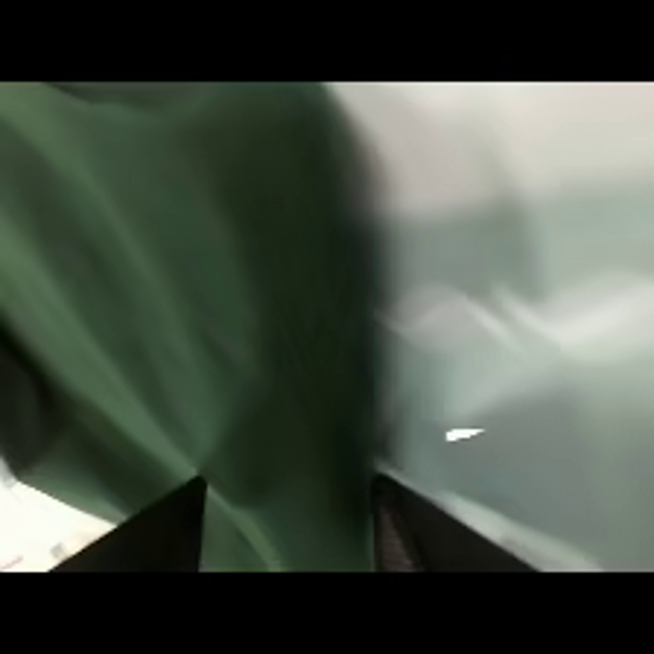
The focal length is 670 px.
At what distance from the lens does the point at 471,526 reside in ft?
0.551

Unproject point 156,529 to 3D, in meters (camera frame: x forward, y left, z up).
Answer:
(0.149, 0.029, -0.037)

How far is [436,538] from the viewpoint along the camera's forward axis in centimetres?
14.9

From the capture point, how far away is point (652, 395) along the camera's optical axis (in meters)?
0.113

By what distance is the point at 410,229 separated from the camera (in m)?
0.137

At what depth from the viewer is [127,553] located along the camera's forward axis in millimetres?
137

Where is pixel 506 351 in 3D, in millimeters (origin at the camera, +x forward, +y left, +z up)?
(133, -44, 2)

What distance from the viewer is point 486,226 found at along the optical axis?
0.122m

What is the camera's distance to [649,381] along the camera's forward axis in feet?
0.367

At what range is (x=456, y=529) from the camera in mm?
152

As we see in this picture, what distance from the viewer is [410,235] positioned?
0.137 meters
